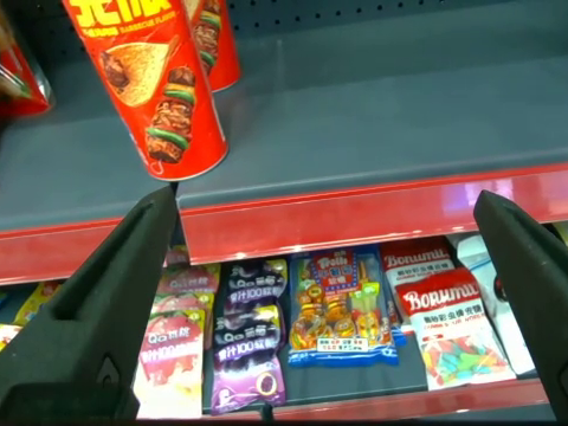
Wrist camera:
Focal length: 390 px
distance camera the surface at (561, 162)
244 mm.
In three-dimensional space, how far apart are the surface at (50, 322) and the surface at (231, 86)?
331 mm.
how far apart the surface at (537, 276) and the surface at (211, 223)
196 mm.
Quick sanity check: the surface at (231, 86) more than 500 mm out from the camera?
No.
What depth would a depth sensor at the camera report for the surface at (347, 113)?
314 mm.
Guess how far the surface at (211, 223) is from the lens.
253 mm.
